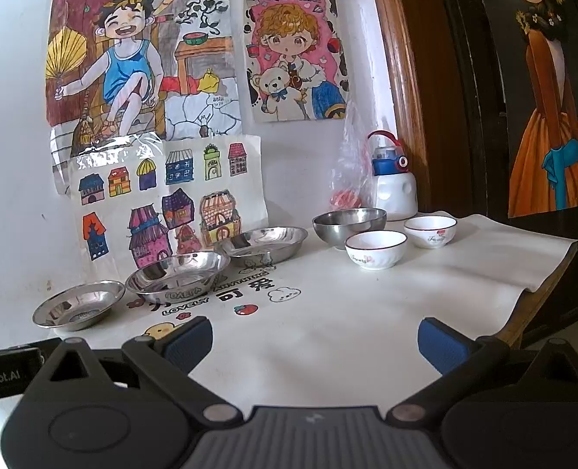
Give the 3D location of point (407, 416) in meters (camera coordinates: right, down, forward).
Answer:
(0.022, 0.035, 0.051)

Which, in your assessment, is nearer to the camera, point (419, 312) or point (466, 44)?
point (419, 312)

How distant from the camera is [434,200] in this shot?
2.307 feet

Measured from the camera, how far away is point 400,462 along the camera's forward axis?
40mm

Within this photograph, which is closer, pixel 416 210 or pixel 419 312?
pixel 419 312

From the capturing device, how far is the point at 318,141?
0.692 m

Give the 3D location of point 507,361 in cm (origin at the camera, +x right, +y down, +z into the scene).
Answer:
(5.9, 3.5, 6.7)

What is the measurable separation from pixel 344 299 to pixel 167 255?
0.358 m

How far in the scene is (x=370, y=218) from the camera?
54.7 centimetres

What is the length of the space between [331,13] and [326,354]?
761 mm

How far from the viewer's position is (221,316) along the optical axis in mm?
357

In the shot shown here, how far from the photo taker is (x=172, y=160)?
544mm

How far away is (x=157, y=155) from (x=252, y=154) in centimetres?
18.7

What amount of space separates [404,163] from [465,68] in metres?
0.400

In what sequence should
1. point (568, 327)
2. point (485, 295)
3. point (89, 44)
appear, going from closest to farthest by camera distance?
point (485, 295) → point (89, 44) → point (568, 327)

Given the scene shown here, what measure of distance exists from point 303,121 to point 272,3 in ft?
0.962

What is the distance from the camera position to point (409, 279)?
1.219 ft

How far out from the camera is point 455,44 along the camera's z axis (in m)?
0.677

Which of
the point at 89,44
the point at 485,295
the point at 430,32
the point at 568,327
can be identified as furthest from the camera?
the point at 568,327

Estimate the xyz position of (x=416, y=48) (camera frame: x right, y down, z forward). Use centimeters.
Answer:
(29.0, -44.0, 61.9)

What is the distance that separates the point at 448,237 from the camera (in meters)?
0.444

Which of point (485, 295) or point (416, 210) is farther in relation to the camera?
point (416, 210)

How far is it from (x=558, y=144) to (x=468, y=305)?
37.05 inches
